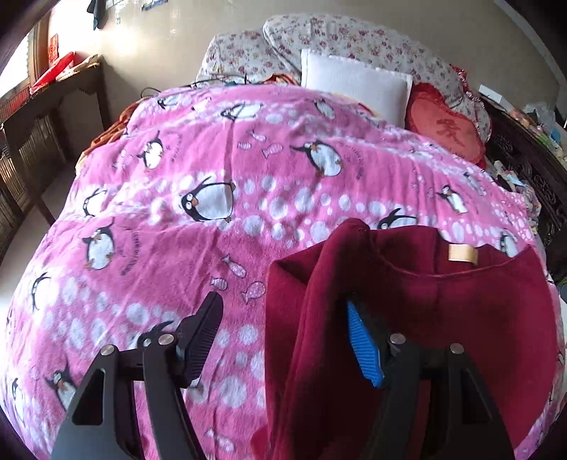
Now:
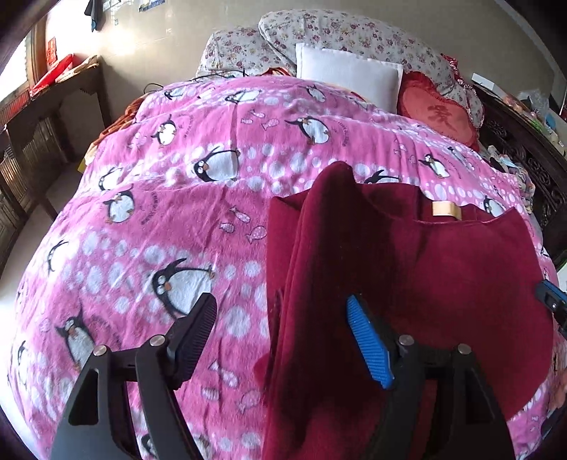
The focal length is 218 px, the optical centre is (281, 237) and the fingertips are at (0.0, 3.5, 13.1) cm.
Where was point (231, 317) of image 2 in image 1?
[225, 387]
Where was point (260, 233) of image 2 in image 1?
[257, 291]
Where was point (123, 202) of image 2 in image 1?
[102, 242]
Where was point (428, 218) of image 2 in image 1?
[444, 264]
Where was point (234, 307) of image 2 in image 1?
[228, 377]
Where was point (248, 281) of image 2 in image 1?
[243, 349]
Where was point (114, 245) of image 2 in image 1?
[95, 297]
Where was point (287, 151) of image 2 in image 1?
[291, 185]
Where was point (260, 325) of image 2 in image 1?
[257, 395]
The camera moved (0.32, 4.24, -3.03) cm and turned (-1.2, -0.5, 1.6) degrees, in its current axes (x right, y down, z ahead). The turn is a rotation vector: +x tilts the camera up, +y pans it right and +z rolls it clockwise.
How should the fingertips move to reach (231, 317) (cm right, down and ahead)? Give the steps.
Same point in image 1: (225, 387)
Lens distortion: too large to triangulate
Depth: about 15.5 cm
Right of the camera: about -3.8 cm
Down from the camera: about 6.1 cm
From the fingertips = (right, down, depth) - fingertips = (-3.8, 6.1, 15.5) - (0.0, 3.5, 13.1) = (-3.8, 2.6, 2.4) cm
Between the fingers? no
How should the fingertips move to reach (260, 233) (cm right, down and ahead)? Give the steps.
Same point in image 1: (257, 291)
Lens distortion: small
Without the rotation = (257, 291) rotated by (1.2, 0.5, -1.6) degrees = (260, 287)
Shift in y = 287 - 233 = 54 px
Pixels from centre = 287 - 237 = 50 px
Depth = (focal length * move down - pixels from centre * move ahead) / shift = (218 * 4.24 - 50 * (-3.03)) / 54 = (924.32 - (-151.5)) / 54 = 1075.82 / 54 = 19.9 cm
Right of the camera = (x - centre x) * depth / focal length = (260 - 281) * 19.9 / 218 = -1.9 cm
Down from the camera = (y - centre y) * depth / focal length = (233 - 237) * 19.9 / 218 = -0.4 cm
From the fingertips = (right, down, depth) - fingertips = (-1.9, -0.4, 19.9) - (0.0, 3.5, 13.1) = (-1.9, -3.9, 6.8) cm
Between the fingers? no
